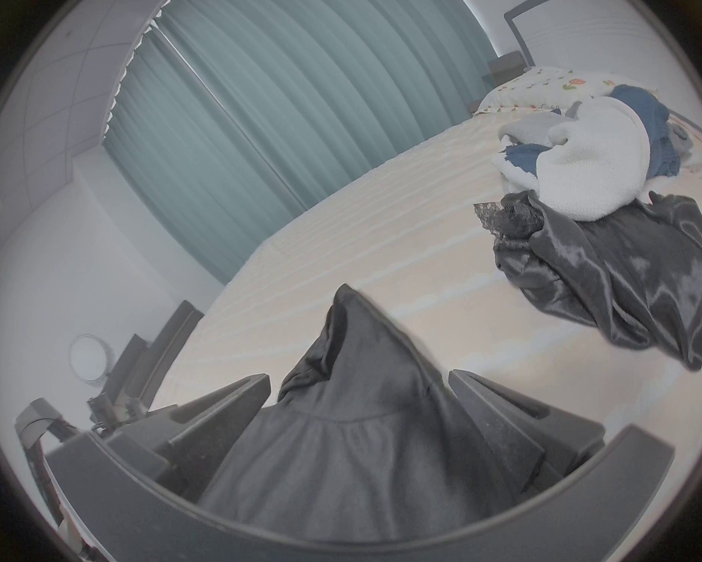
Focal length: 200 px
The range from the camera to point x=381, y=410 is 13.4 centimetres.
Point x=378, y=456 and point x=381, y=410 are 3.4 centimetres apart.
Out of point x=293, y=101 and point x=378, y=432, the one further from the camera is point x=293, y=101.
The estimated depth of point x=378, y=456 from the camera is 11.0 centimetres.
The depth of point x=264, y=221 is 161.1 centimetres.
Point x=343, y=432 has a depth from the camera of 13.7 centimetres.
